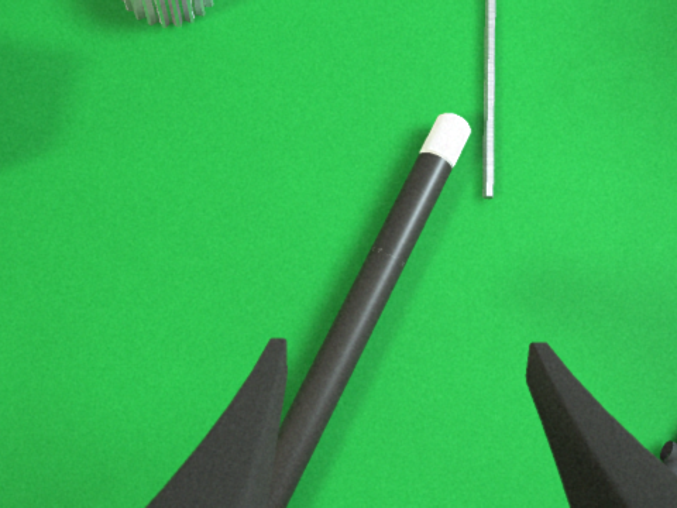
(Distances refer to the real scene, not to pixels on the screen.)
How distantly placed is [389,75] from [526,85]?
0.135 ft

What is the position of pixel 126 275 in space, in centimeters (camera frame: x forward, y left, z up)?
(19.1, 5.6, -0.6)

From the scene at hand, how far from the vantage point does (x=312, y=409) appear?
17.5 centimetres

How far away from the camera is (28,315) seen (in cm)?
18.6

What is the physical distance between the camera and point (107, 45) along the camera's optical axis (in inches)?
8.23

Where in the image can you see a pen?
(363, 306)

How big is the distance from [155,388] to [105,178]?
2.32 inches

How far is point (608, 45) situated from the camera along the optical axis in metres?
0.223

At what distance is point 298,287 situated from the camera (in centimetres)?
19.4

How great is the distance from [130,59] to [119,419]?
100mm

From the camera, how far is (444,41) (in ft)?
0.717

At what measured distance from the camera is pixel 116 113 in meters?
0.204

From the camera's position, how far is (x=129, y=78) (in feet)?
0.678

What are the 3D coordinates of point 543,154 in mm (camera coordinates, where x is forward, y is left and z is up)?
(211, -60, 29)

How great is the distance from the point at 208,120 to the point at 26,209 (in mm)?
54
